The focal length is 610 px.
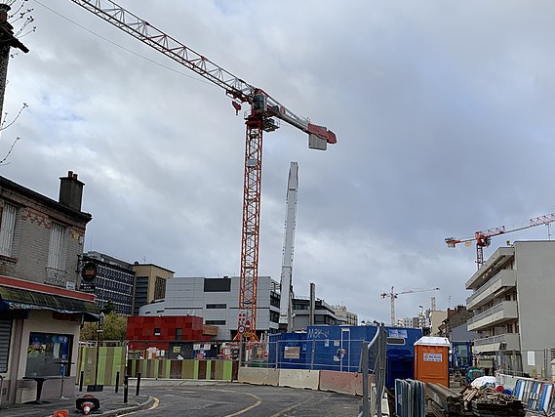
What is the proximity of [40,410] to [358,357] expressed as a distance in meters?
15.0

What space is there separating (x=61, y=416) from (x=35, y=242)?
727 cm

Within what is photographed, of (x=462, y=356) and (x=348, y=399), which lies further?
(x=462, y=356)

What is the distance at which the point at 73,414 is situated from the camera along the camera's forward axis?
16.7 m

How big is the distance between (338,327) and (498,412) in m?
13.4

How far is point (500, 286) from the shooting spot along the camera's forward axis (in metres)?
57.9

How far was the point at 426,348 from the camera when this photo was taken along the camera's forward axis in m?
22.3

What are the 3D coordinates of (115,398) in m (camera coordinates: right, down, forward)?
(-5.76, 6.79, 21.68)

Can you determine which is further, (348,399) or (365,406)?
(348,399)

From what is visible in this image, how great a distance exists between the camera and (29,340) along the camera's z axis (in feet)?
64.4

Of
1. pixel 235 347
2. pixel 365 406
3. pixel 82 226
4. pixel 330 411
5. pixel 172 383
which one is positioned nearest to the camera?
pixel 365 406

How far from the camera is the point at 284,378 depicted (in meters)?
32.2

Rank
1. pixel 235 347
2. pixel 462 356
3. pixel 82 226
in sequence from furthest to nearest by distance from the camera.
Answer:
pixel 462 356 > pixel 235 347 > pixel 82 226

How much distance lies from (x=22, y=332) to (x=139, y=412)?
4615mm

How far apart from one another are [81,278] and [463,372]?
124 feet

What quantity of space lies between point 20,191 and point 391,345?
15458 millimetres

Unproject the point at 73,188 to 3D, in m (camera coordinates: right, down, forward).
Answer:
(-7.41, -0.70, 22.56)

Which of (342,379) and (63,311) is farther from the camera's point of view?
(342,379)

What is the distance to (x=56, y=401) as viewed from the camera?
776 inches

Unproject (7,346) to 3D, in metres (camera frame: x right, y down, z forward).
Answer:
(-8.16, 4.18, 18.66)

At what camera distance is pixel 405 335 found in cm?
2718

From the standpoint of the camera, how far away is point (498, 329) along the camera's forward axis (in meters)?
65.8

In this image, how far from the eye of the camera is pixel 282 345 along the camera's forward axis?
34.1 m
